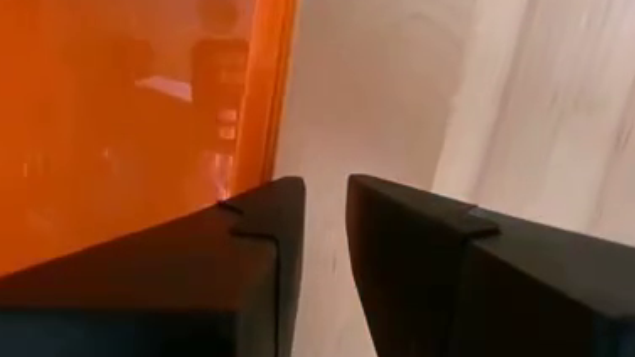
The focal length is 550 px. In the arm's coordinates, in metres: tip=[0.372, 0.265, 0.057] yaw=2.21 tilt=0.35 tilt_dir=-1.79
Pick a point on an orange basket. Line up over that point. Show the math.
Orange basket: at (34, 53)
Where the gripper would land: (353, 150)
Gap right in the image ≈ -0.098 m
Gap up in the image ≈ 0.031 m
Image right, in the arm's axes = (cos(yaw), sin(yaw)) = (cos(2.21), sin(2.21)) = (-0.597, 0.803)
Image up, in the arm's axes = (-sin(yaw), cos(yaw)) = (-0.803, -0.597)
Move = gap right × image right + gap up × image up = -0.098 × (-0.597, 0.803) + 0.031 × (-0.803, -0.597) = (0.034, -0.097) m
Goal = tip + move = (0.372, 0.265) + (0.034, -0.097) = (0.406, 0.168) m
Length of the move = √(0.034² + (-0.097)²) = 0.103 m
Lined up already (within 0.02 m)? 0.103 ≥ 0.02, so no
